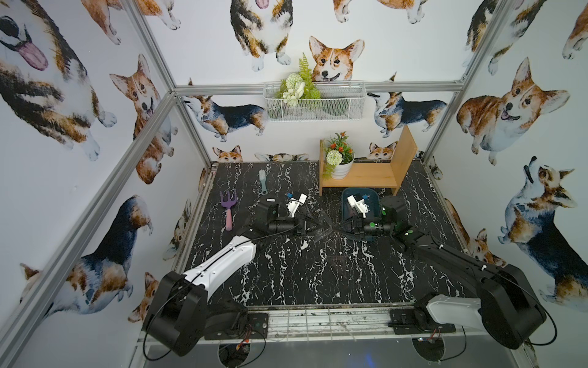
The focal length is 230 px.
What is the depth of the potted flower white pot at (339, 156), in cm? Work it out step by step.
True size ≈ 21.3 cm
Edges: (338, 180), (340, 132)
Size in the image = √((340 - 338)² + (180 - 132)²) = 48 px
Distance = focal length · true size / size in the image = 230 · 21.3 / 48 = 102.1 cm
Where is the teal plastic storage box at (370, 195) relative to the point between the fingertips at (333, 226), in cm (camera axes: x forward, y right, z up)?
26.8, 19.6, 8.7
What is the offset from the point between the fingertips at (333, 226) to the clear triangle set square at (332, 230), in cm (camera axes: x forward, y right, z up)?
23.1, 2.3, -6.0
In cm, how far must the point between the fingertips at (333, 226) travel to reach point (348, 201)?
9.9
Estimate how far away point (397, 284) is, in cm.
83.7
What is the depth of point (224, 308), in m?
0.60
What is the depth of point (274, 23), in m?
0.79
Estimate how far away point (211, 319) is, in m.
0.52
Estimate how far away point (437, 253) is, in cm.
54.7
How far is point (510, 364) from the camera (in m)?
0.70
